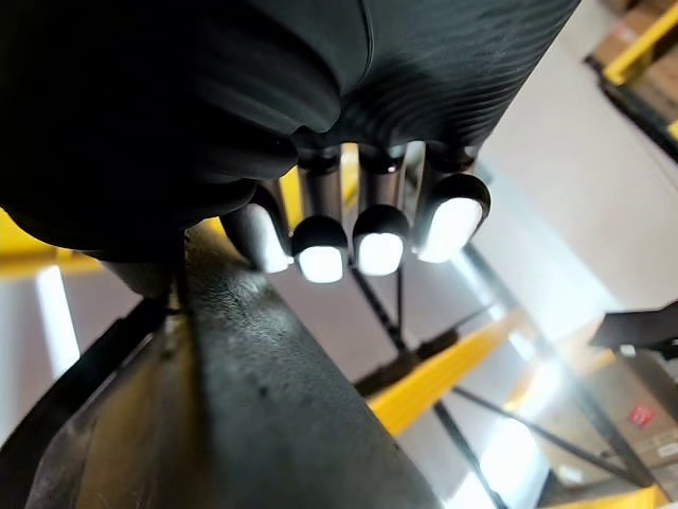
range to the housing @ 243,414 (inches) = 3
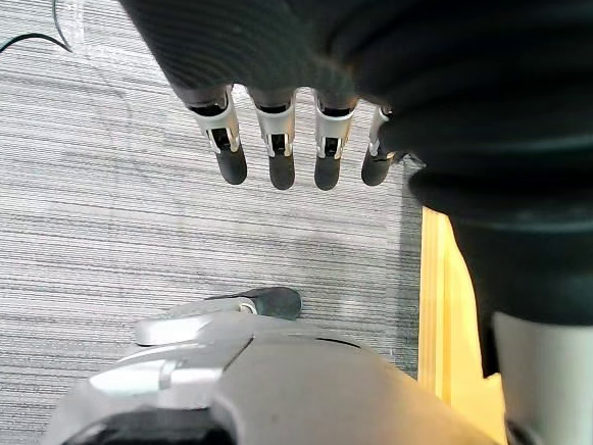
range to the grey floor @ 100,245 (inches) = 23
